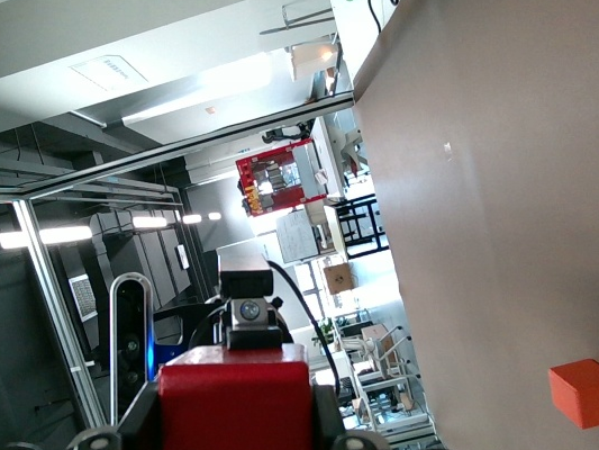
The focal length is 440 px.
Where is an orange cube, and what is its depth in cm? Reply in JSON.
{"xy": [587, 392], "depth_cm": 45.3}
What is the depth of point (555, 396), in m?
0.50
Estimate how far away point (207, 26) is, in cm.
271.3
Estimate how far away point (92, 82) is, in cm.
308.4
